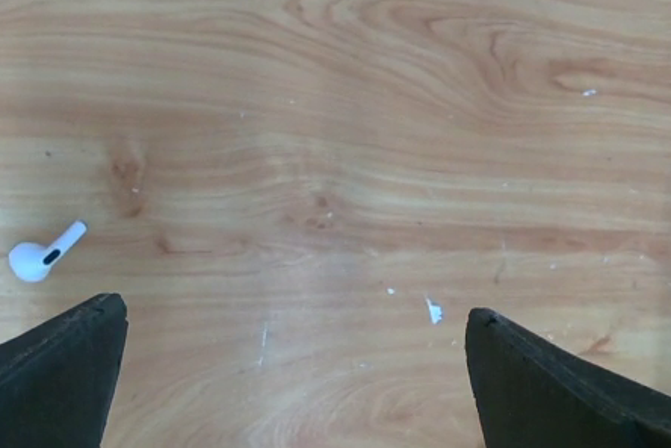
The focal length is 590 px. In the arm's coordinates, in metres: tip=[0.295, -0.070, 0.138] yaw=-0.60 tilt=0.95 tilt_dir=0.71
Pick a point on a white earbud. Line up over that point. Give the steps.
White earbud: pixel (30, 261)
Where the gripper would land: (202, 287)
Error right in the image ≈ -0.071 m
Error up in the image ≈ 0.011 m
Image right, in the arm's axes = (cos(yaw), sin(yaw)) = (cos(-0.60), sin(-0.60)) = (0.825, -0.565)
Image up, in the arm's axes = (-sin(yaw), cos(yaw)) = (0.565, 0.825)
Move = error right × image right + error up × image up = -0.071 × (0.825, -0.565) + 0.011 × (0.565, 0.825) = (-0.052, 0.049) m
Target = tip + move = (0.295, -0.070) + (-0.052, 0.049) = (0.243, -0.021) m
Distance to move = √((-0.052)² + 0.049²) = 0.071 m
Already lined up (within 0.02 m)? 0.071 ≥ 0.02, so no
